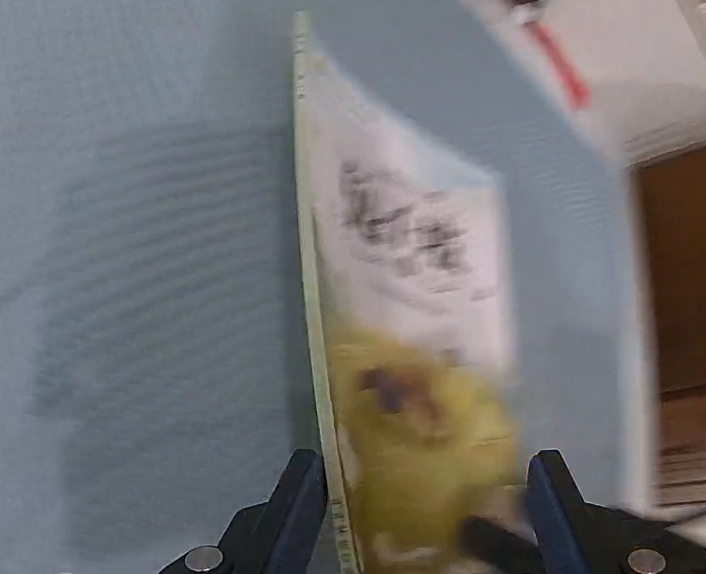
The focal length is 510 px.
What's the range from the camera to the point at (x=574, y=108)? approximately 49cm
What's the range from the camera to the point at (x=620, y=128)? approximately 61cm
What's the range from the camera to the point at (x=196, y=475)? approximately 15cm
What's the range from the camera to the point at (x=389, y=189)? approximately 23cm
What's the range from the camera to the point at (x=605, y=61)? approximately 52cm
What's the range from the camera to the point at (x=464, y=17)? approximately 35cm
